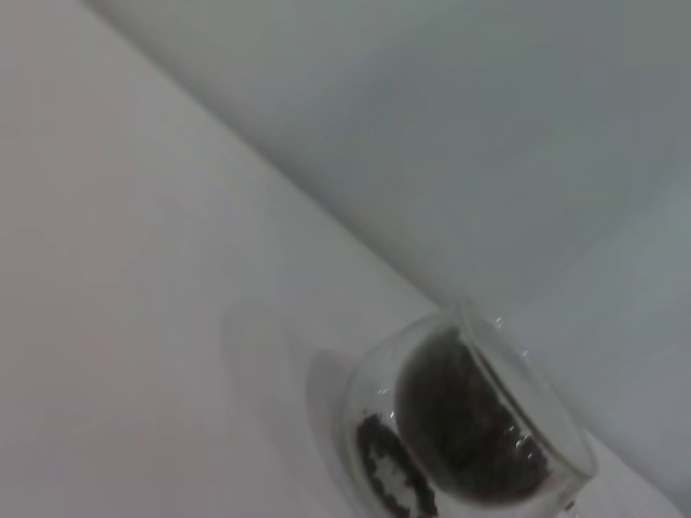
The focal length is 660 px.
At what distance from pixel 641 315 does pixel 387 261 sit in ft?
0.883

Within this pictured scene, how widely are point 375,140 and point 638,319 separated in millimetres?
340

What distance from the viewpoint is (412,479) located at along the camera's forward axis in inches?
10.89

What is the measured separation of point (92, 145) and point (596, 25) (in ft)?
1.117

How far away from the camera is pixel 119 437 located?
7.37 inches

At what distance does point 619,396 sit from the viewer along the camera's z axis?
71.4 centimetres

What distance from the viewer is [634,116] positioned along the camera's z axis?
0.496 metres

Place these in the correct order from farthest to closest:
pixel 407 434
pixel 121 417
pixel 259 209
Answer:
pixel 259 209
pixel 407 434
pixel 121 417

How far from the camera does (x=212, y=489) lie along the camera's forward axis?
0.204 m

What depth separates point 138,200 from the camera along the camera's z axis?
0.919 feet

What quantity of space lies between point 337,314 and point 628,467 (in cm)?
58.0

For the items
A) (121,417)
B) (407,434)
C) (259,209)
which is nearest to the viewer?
(121,417)

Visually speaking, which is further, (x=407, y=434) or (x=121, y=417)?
(x=407, y=434)

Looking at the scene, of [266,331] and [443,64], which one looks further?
[443,64]

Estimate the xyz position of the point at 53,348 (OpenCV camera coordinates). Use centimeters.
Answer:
(-8.1, 2.5, 18.9)

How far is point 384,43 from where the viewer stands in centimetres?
43.4

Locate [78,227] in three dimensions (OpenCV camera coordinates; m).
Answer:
(-0.092, -0.012, 0.234)

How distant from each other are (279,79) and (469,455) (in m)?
0.285

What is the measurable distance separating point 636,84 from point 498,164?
0.361ft

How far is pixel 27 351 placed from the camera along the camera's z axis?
0.181m

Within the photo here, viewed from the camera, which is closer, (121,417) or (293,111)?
(121,417)

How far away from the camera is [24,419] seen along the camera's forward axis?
0.167 metres

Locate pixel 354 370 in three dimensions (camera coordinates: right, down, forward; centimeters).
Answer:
(0.9, 5.7, 34.1)
